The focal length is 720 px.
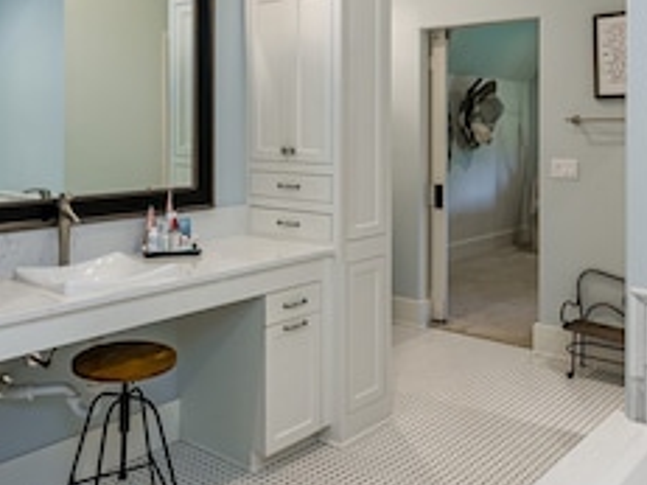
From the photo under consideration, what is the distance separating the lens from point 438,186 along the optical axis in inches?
186

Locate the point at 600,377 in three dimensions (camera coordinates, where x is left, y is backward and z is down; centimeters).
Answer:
(-147, -399, 67)

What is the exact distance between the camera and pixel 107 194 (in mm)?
2736

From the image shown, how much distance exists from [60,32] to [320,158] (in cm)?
113

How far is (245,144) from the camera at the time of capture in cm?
320

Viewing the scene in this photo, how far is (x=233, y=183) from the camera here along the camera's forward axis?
3192 mm

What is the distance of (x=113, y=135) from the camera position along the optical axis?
2722 mm

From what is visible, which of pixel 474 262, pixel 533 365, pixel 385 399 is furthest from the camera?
pixel 474 262

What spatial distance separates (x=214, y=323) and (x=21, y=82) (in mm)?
1208

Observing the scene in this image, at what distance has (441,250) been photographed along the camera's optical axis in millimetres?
4886

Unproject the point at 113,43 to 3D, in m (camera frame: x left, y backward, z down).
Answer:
(0.82, -2.68, -0.78)

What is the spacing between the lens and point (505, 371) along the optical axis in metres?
4.07

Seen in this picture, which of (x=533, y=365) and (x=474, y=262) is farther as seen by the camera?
(x=474, y=262)

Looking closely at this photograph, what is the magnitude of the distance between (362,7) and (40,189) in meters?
1.49

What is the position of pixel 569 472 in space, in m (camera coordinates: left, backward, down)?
(-0.58, -1.80, 0.52)

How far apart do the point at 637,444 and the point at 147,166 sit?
76.4 inches

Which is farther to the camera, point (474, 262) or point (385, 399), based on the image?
point (474, 262)

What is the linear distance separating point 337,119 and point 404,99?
6.38 ft

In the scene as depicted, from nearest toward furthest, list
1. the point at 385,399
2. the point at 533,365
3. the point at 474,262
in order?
1. the point at 385,399
2. the point at 533,365
3. the point at 474,262

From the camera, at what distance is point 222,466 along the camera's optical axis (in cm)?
296

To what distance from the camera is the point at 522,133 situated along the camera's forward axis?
7.67m

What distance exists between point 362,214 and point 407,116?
1785 millimetres
